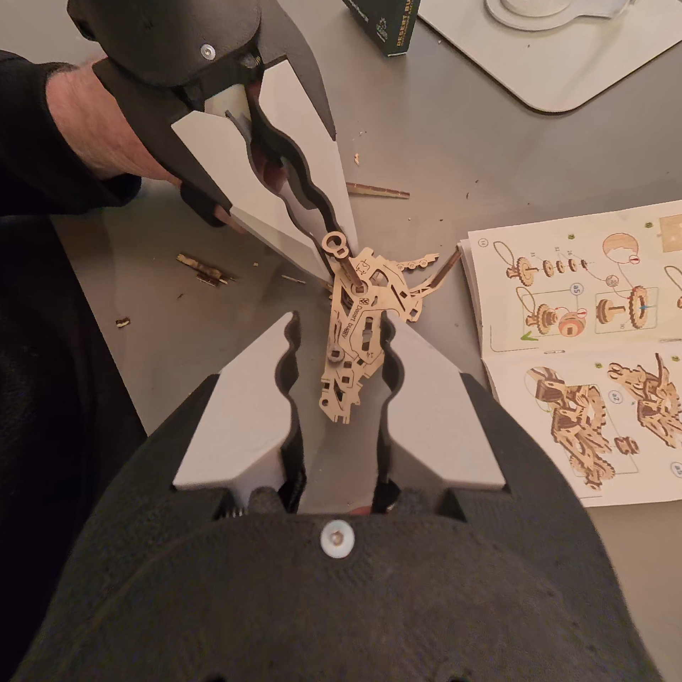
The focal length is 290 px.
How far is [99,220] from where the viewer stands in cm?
24.8

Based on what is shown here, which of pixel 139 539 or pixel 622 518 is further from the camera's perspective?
pixel 622 518

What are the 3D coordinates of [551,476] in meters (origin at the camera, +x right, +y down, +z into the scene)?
(0.047, 0.030, 0.064)

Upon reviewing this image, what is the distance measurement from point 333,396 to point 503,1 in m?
0.380

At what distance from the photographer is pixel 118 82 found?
12.0cm

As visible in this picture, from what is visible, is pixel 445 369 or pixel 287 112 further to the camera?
pixel 287 112

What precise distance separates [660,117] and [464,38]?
6.81 inches

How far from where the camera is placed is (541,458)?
6.7 cm

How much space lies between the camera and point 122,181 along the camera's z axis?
8.52 inches

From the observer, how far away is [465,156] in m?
0.232

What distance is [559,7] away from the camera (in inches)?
9.77

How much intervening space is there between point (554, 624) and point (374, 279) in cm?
14.8

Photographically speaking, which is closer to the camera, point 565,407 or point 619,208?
point 565,407

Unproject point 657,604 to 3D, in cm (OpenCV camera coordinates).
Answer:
(16.6, 13.8, 15.0)

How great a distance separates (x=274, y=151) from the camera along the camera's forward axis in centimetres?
16.8

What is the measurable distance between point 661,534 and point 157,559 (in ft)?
0.802

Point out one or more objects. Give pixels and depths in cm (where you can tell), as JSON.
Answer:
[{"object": "dark carton", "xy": [384, 26], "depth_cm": 24.8}, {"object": "key", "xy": [334, 245]}, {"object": "white mat", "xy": [553, 74], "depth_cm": 24.0}]

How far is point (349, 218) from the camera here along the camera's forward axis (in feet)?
0.524
